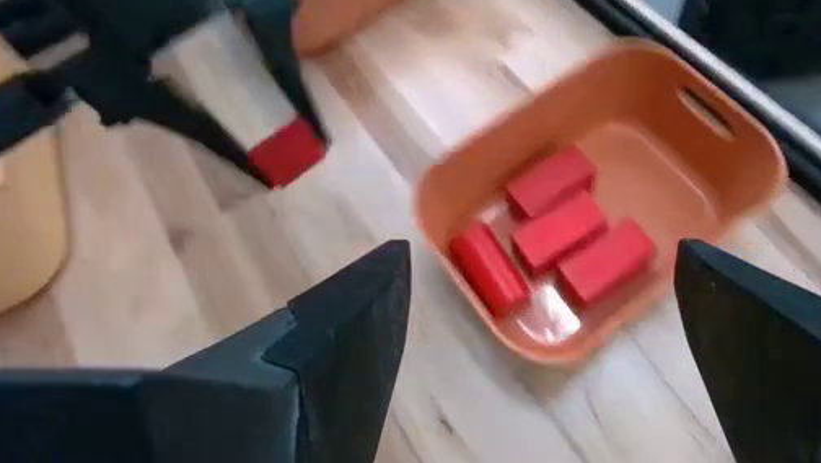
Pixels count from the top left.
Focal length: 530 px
est. length of the red block located at (618, 255) (inches): 2.6
width of the red block located at (618, 255) in scene (inches): 1.2
direct distance the smooth orange bin located at (686, 157)–the red block located at (618, 255) (inches): 4.0
